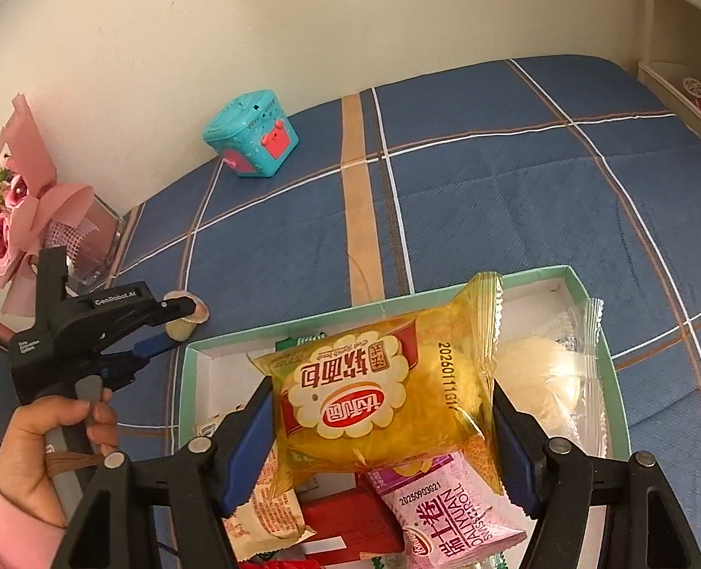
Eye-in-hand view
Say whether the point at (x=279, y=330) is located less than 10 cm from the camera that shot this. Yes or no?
no

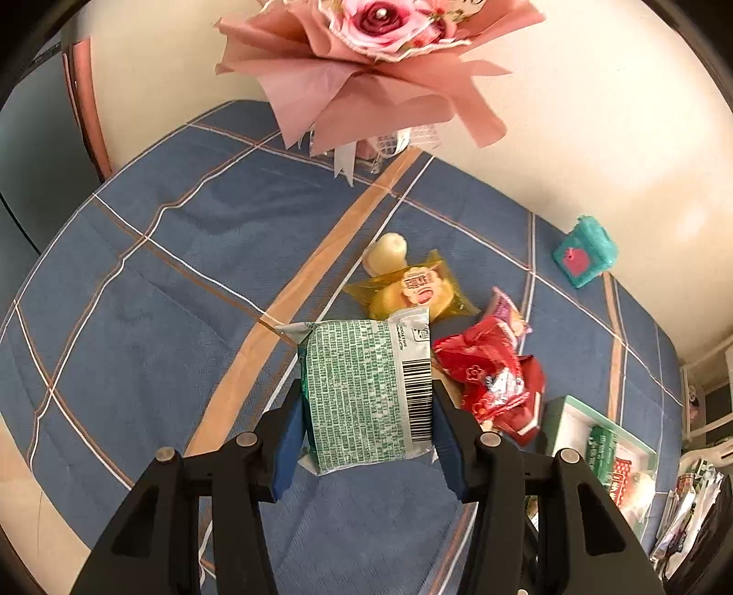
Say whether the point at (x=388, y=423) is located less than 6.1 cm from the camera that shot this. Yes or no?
no

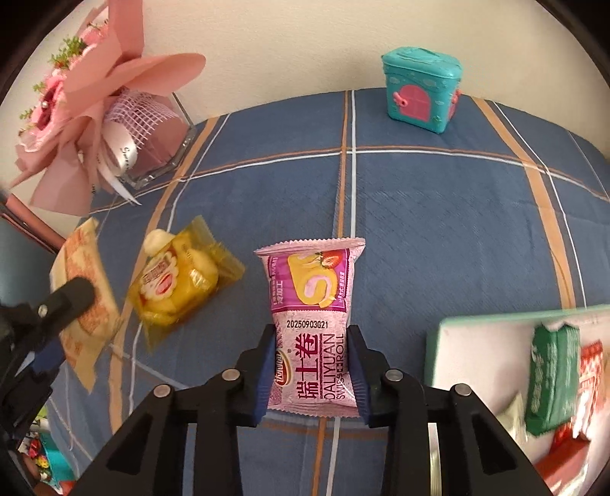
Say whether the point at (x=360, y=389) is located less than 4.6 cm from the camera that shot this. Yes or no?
no

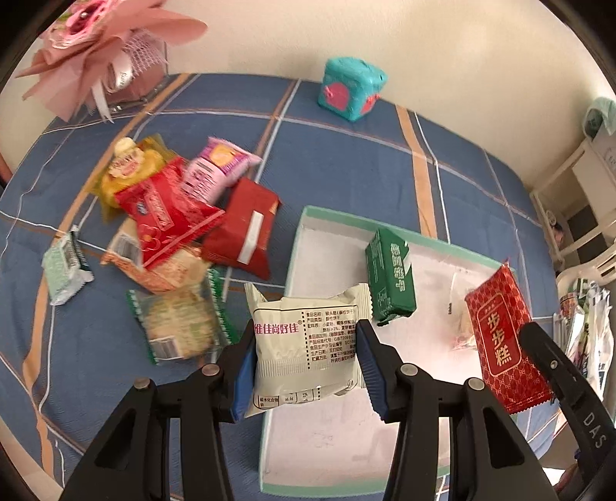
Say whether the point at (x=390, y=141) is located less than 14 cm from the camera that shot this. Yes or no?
no

